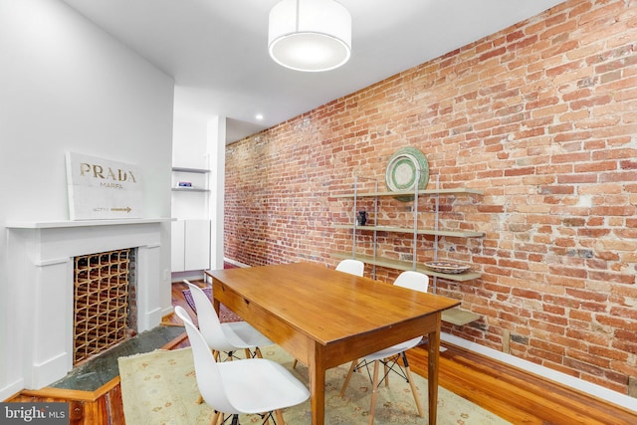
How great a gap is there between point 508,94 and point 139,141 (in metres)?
3.43

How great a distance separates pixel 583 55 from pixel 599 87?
0.26 m

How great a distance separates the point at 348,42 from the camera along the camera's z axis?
1807 millimetres

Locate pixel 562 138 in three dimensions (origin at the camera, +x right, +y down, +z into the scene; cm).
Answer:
(175, -53, 223)

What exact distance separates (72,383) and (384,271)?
2.84 meters

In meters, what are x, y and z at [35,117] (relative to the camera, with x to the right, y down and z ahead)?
(-1.99, -0.67, 2.19)

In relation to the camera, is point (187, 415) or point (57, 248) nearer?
point (187, 415)

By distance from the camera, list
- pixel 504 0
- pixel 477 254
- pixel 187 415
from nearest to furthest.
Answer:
1. pixel 187 415
2. pixel 504 0
3. pixel 477 254

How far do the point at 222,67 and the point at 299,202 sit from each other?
7.18 ft

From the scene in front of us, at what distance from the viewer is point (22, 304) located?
2.09 meters

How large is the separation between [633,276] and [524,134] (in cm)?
117

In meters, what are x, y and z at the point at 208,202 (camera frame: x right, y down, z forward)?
(-1.82, -0.17, 5.16)

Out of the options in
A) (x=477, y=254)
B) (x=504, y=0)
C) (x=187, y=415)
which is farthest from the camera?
(x=477, y=254)

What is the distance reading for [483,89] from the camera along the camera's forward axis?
266cm

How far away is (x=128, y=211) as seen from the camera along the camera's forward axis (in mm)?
2986

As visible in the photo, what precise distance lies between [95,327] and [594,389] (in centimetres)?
380

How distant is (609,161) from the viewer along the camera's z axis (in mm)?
2033

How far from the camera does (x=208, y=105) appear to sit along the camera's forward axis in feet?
14.5

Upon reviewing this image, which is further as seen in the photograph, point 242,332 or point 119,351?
point 119,351

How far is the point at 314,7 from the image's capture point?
1.65 metres

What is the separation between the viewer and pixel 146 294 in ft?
10.5

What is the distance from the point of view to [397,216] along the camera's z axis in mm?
3365

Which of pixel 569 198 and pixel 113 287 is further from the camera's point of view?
pixel 113 287
